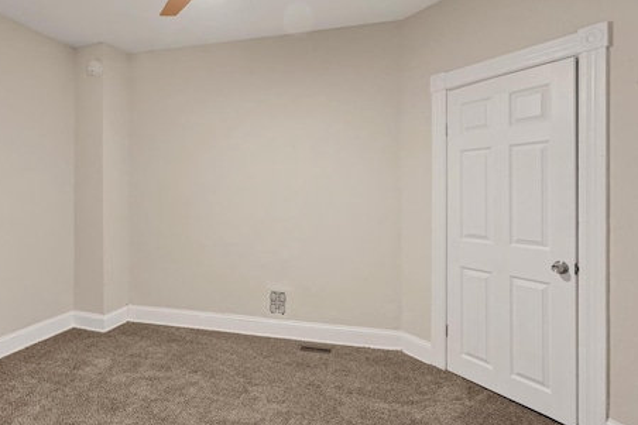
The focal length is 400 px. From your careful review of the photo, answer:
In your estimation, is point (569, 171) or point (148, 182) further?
point (148, 182)

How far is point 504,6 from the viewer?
258 cm

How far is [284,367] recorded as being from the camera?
2983mm

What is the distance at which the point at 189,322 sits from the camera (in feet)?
12.4

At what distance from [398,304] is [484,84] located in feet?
5.86

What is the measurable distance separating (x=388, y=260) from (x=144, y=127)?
2654mm

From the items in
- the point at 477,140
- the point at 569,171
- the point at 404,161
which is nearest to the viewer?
the point at 569,171

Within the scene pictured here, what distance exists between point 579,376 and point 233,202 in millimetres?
2739

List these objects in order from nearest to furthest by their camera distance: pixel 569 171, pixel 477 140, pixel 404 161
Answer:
pixel 569 171 → pixel 477 140 → pixel 404 161

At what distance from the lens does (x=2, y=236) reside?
9.81ft

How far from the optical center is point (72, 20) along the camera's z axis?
9.85 ft

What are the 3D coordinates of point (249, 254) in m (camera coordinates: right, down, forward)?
(-0.66, 0.39, 3.65)

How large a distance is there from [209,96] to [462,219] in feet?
8.01

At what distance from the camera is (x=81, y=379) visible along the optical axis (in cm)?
266

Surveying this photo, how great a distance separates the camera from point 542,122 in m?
2.42

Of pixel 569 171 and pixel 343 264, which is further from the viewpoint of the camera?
pixel 343 264

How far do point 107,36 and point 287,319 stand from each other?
2996 millimetres

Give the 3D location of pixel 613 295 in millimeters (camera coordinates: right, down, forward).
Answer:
(1474, 416, 2184)

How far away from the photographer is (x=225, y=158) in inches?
144

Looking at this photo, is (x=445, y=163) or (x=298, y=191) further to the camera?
(x=298, y=191)

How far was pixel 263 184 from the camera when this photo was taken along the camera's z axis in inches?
141

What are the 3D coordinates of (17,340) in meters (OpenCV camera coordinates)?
(-2.49, 1.06, 3.11)

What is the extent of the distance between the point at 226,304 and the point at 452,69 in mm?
2733
